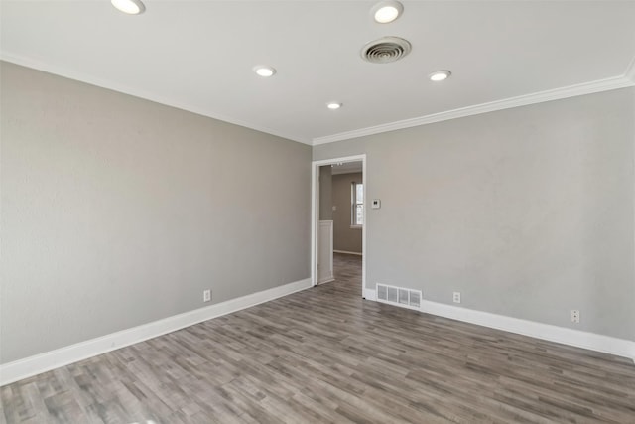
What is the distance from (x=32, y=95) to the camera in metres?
2.26

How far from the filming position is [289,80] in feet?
8.54

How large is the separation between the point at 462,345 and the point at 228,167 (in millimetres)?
3394

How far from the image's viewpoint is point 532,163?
298cm

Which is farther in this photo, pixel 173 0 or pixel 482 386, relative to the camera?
pixel 482 386

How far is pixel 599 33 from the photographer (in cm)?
191

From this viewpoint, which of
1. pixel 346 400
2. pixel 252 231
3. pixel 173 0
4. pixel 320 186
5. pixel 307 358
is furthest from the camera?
pixel 320 186

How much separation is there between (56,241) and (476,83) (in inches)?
161

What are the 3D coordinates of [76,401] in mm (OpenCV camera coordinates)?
(-1706, 1344, 1950)

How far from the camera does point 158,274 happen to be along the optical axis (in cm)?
299

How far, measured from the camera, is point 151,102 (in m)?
2.94

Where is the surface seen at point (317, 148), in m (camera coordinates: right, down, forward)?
(-0.01, -1.13, 4.90)

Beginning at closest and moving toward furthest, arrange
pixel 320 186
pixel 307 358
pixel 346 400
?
pixel 346 400 → pixel 307 358 → pixel 320 186

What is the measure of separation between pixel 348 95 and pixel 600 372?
11.0 feet

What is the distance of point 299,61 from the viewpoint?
226cm

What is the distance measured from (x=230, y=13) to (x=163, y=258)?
2476 mm

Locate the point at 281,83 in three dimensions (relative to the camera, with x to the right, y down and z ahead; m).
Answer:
(-0.35, -1.24, 2.67)

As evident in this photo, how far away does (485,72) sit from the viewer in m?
2.46

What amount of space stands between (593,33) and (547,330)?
270 cm

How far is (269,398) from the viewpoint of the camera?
6.54 feet

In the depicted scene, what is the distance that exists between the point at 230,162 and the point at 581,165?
391 cm

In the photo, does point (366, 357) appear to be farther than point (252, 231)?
No
